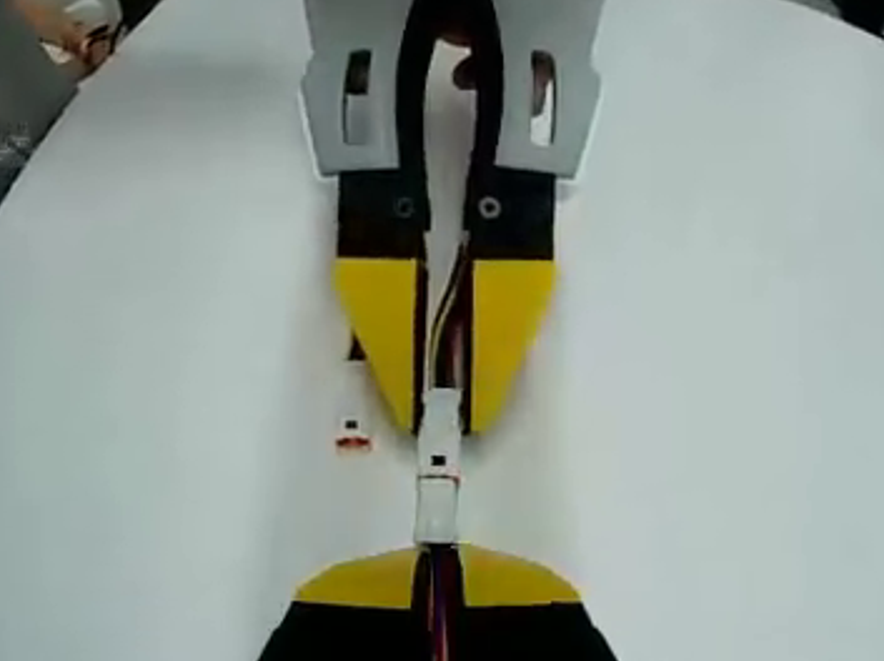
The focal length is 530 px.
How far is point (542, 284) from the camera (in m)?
0.129
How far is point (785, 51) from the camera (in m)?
0.339
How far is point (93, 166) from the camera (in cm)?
22.2
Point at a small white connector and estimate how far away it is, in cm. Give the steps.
Pixel: (442, 409)
Edge pixels: (436, 542), (442, 390)
Size in pixels = sqrt((442 - 436)**2 + (542 - 390)**2) = 152 px
Physical size ~ 4.1 cm
Distance = focal length * physical size / size in pixels = 530 * 4.1 / 152 = 14.3 cm
